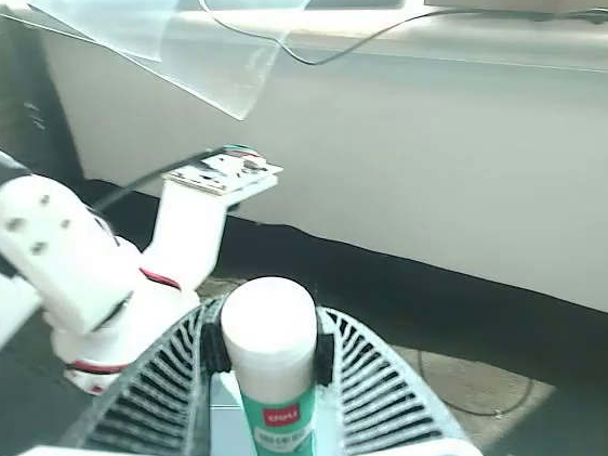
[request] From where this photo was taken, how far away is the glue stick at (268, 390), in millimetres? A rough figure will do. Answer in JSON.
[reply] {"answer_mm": 117}
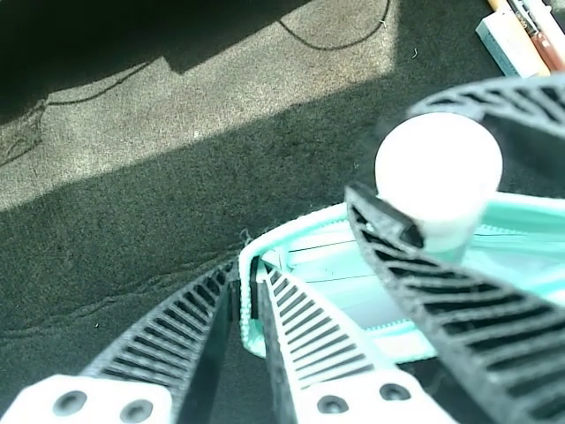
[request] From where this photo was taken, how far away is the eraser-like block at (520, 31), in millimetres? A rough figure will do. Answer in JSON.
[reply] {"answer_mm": 259}
